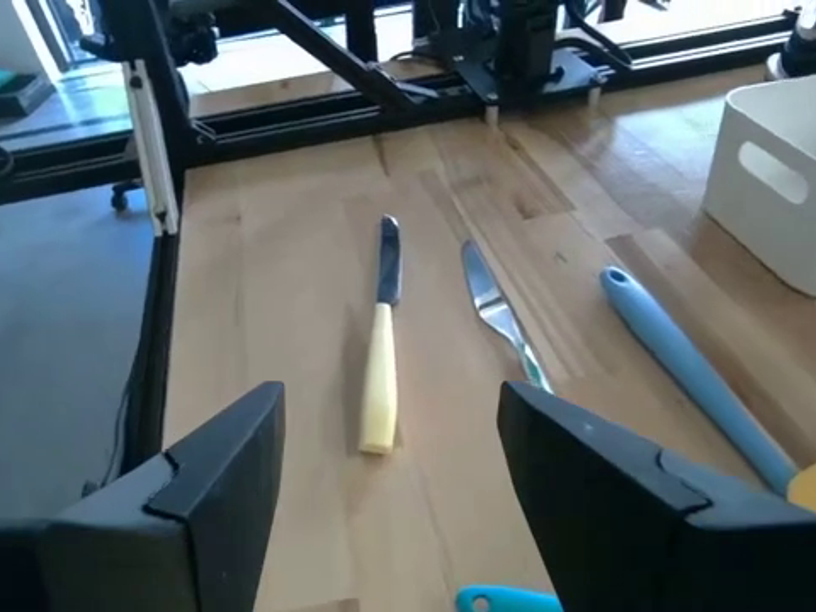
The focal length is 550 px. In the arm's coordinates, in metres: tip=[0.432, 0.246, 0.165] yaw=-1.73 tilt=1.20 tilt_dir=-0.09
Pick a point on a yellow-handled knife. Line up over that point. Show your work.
Yellow-handled knife: at (381, 364)
Spot straight below the gripper: below the picture
Error right in the picture ≈ -0.020 m
Error up in the picture ≈ 0.150 m
Picture right, in the arm's axes = (cos(yaw), sin(yaw)) = (cos(-1.73), sin(-1.73)) = (-0.159, -0.987)
Picture up, in the arm's axes = (-sin(yaw), cos(yaw)) = (0.987, -0.159)
Move = error right * picture right + error up * picture up = -0.020 * (-0.159, -0.987) + 0.150 * (0.987, -0.159) = (0.151, -0.004) m
Target = tip + move = (0.432, 0.246) + (0.151, -0.004) = (0.583, 0.242) m
Distance to move = sqrt(0.151^2 + (-0.004)^2) = 0.151 m
Lined up before moving (within 0.02 m)? 0.151 >= 0.02, so no
